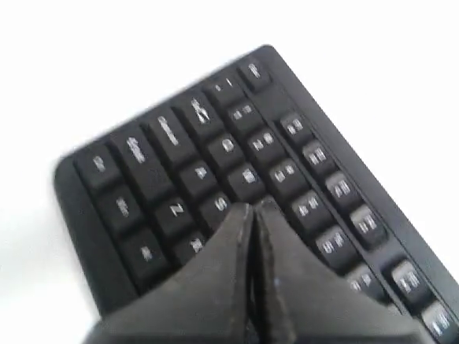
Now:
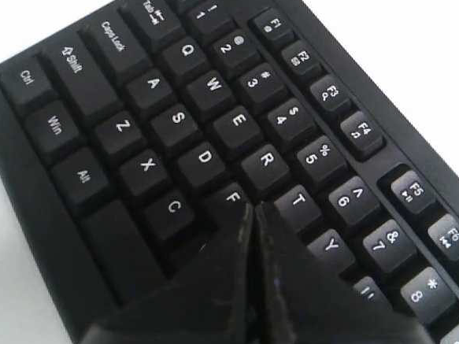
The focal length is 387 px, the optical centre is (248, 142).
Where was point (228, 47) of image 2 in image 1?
[259, 142]
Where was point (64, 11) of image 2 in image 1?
[125, 99]
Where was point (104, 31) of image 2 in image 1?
[160, 125]
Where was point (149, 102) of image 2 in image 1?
[197, 189]
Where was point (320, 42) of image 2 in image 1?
[336, 142]
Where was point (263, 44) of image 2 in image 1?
[286, 140]
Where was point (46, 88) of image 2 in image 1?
[115, 173]
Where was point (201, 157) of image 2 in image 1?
hidden
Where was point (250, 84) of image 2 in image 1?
[277, 176]
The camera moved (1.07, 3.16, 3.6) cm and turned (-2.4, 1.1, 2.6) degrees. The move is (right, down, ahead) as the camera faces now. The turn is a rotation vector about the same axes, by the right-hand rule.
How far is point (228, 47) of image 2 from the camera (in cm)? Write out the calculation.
Same point in image 1: (259, 142)
Lens distortion: small
With the camera's turn undone = (259, 142) rotated by (2.4, -1.1, -2.6) degrees = (251, 125)
Parallax in y = 125 - 47 = 78 px
Pixels from centre = 125 - 142 = -17 px
Depth = (focal length * move down - pixels from centre * move ahead) / parallax = (387 * 3.16 - (-17) * 3.6) / 78 = (1222.92 - (-61.2)) / 78 = 1284.12 / 78 = 16.5 cm
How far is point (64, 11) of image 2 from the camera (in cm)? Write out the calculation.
Same point in image 1: (125, 99)
Lens distortion: small
With the camera's turn undone = (125, 99) rotated by (2.4, -1.1, -2.6) degrees = (114, 88)
Parallax in y = 88 - 11 = 77 px
Pixels from centre = 88 - 142 = -54 px
Depth = (focal length * move down - pixels from centre * move ahead) / parallax = (387 * 3.16 - (-54) * 3.6) / 77 = (1222.92 - (-194.4)) / 77 = 1417.32 / 77 = 18.4 cm
